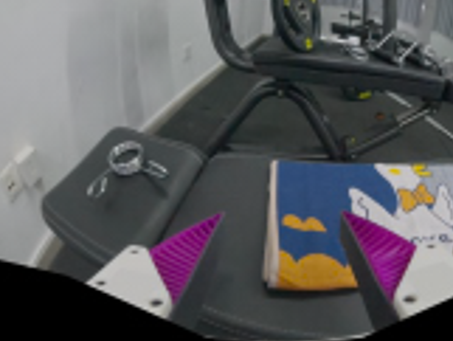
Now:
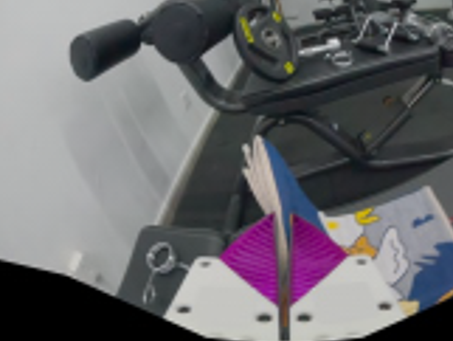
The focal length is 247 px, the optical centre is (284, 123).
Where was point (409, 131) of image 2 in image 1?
[386, 156]
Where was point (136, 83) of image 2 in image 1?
[151, 14]
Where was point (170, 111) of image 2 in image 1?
[169, 55]
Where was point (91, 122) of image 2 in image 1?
[98, 27]
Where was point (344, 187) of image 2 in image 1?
hidden
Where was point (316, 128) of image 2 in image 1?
[309, 112]
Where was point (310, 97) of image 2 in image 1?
[320, 74]
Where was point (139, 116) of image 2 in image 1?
[141, 45]
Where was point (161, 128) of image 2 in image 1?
[156, 67]
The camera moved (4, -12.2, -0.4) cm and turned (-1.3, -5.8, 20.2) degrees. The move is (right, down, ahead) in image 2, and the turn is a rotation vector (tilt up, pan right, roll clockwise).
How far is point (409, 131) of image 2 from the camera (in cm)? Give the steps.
In image 1: (386, 156)
Lens distortion: too large to triangulate
Depth ≈ 132.4 cm
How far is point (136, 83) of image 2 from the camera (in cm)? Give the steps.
In image 1: (151, 14)
Lens distortion: too large to triangulate
Depth ≈ 110.0 cm
